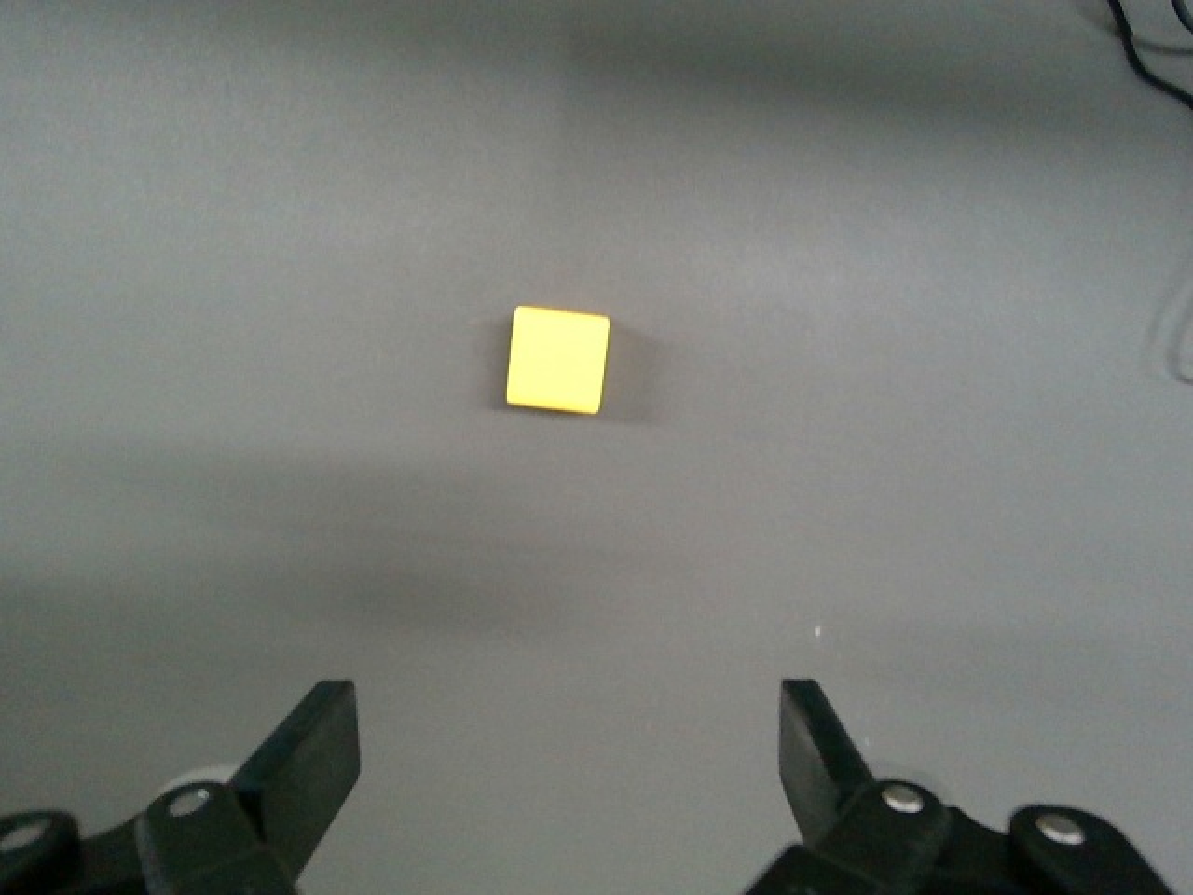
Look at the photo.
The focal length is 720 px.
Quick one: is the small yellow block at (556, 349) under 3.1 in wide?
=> Yes.
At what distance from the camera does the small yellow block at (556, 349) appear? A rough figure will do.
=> Approximately 38 cm.
